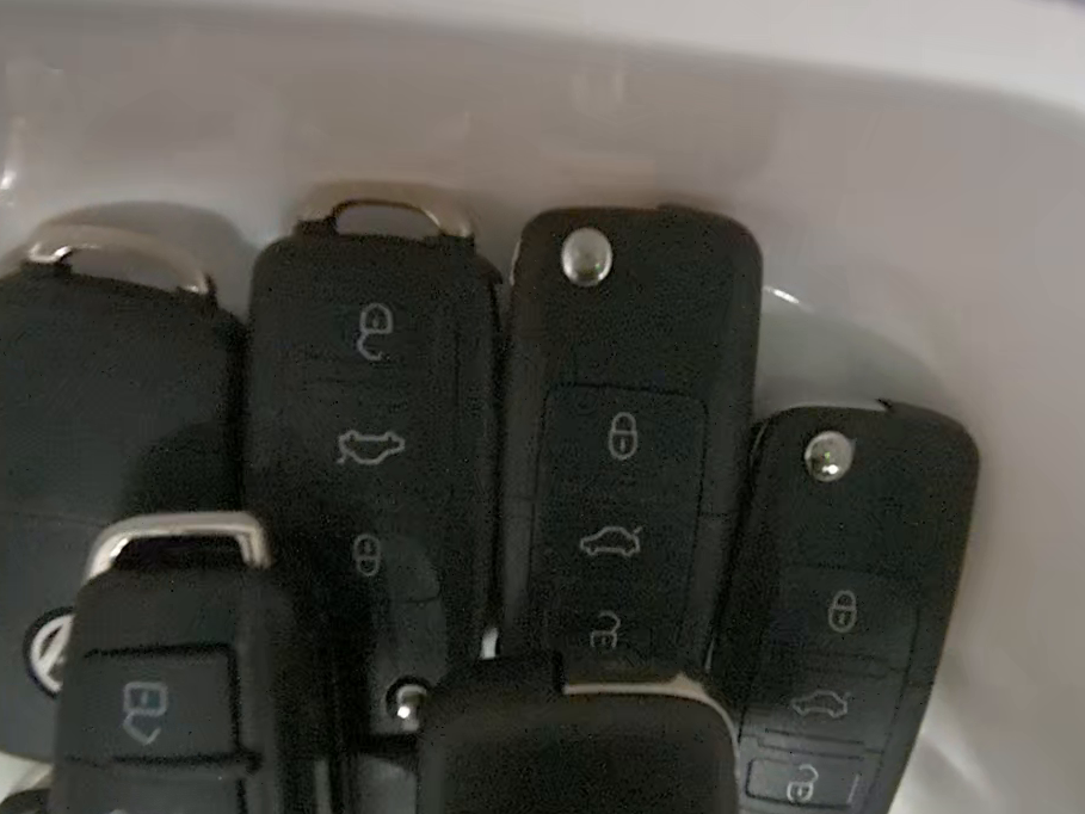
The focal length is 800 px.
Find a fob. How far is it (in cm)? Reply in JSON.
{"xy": [637, 287], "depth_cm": 9.7}
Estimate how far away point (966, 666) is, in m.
0.116
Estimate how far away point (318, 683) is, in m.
0.098
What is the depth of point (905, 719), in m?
0.115
